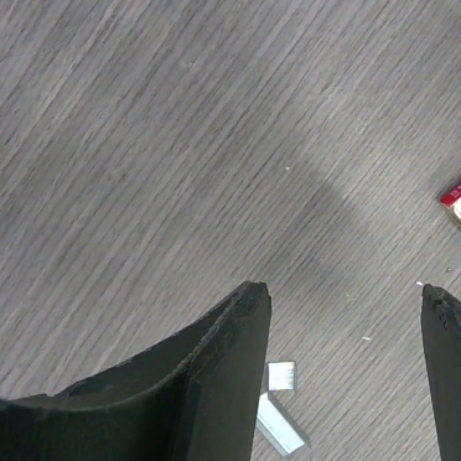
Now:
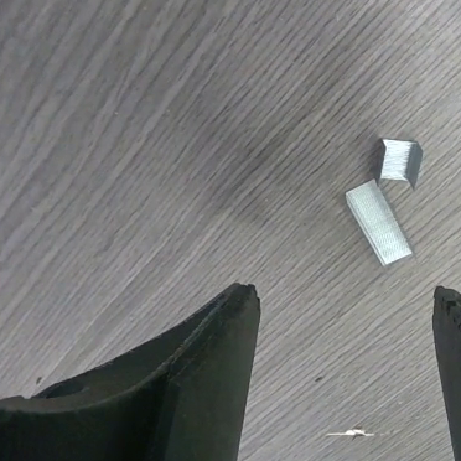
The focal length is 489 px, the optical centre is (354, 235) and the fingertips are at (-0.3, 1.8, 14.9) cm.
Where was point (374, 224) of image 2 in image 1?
[274, 424]
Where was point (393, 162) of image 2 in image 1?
[279, 379]
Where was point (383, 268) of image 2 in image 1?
[287, 457]
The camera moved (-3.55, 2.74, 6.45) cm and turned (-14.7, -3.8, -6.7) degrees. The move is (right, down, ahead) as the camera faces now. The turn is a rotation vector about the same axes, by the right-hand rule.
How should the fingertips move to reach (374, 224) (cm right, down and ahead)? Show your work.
Match in image 1: (274, 424)
Lens distortion: small
With the camera's turn undone = (274, 424) rotated by (14.7, 3.8, 6.7) degrees = (298, 281)
Shift in x = 298 - 374 = -76 px
Pixels from centre = 298 - 354 = -56 px
Depth = (focal length * move right - pixels from centre * move ahead) / shift = (489 * (-3.55) - (-56) * 6.45) / (-76) = (-1735.95 - (-361.2)) / (-76) = -1374.75 / (-76) = 18.1 cm
Right of the camera = (x - centre x) * depth / focal length = (374 - 354) * 18.1 / 489 = 0.7 cm
Down from the camera = (y - centre y) * depth / focal length = (224 - 235) * 18.1 / 489 = -0.4 cm
Offset = (right, down, depth) - fingertips = (0.7, -0.4, 18.1) - (-0.3, 1.8, 14.9) = (1.0, -2.2, 3.2) cm
Would closing now pinch that exact spot? no
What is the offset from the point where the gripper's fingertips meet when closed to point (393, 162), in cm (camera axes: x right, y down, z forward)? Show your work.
Match in image 1: (279, 379)
Lens distortion: small
With the camera's turn undone = (279, 379) rotated by (14.7, 3.8, 6.7) degrees = (306, 242)
Shift in x = 306 - 393 = -87 px
Pixels from centre = 306 - 354 = -48 px
Depth = (focal length * move right - pixels from centre * move ahead) / shift = (489 * (-3.55) - (-48) * 6.45) / (-87) = (-1735.95 - (-309.6)) / (-87) = -1426.35 / (-87) = 16.4 cm
Right of the camera = (x - centre x) * depth / focal length = (393 - 354) * 16.4 / 489 = 1.3 cm
Down from the camera = (y - centre y) * depth / focal length = (162 - 235) * 16.4 / 489 = -2.4 cm
Offset = (right, down, depth) - fingertips = (1.3, -2.4, 16.4) - (-0.3, 1.8, 14.9) = (1.6, -4.2, 1.5) cm
Would closing now pinch that exact spot? no
